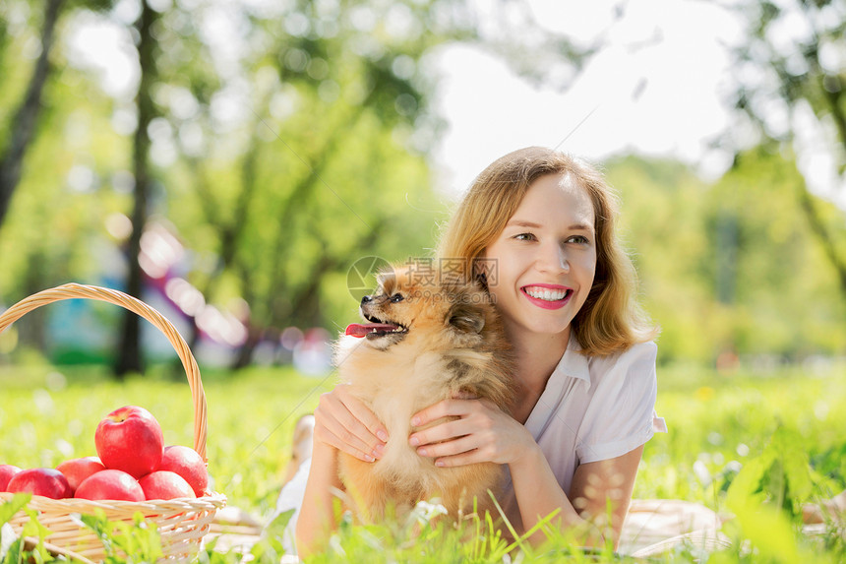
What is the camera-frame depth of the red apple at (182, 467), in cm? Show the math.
Edges: (163, 450), (208, 482)
Physical size parallel to the image plane ≈ 21.1 cm
Size in pixels = sqrt((208 - 163)^2 + (482 - 450)^2) = 55 px
Focal length ≈ 630 px
Depth = focal length * physical size / size in pixels = 630 * 21.1 / 55 = 241.7 cm
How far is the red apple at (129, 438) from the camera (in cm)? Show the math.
Edges: (135, 405), (135, 478)
Physical size parallel to the image plane ≈ 26.8 cm
Size in pixels = 478 - 405 = 73 px
Depth = focal length * physical size / size in pixels = 630 * 26.8 / 73 = 231.3 cm
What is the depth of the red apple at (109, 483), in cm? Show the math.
Edges: (74, 494), (145, 496)
Physical size parallel to the image plane ≈ 24.1 cm
Size in pixels = sqrt((145 - 74)^2 + (496 - 494)^2) = 71 px
Depth = focal length * physical size / size in pixels = 630 * 24.1 / 71 = 213.8 cm
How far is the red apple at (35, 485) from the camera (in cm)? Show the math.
Edges: (8, 483), (72, 492)
Physical size parallel to the image plane ≈ 22.3 cm
Size in pixels = sqrt((72 - 8)^2 + (492 - 483)^2) = 65 px
Depth = focal length * physical size / size in pixels = 630 * 22.3 / 65 = 216.1 cm
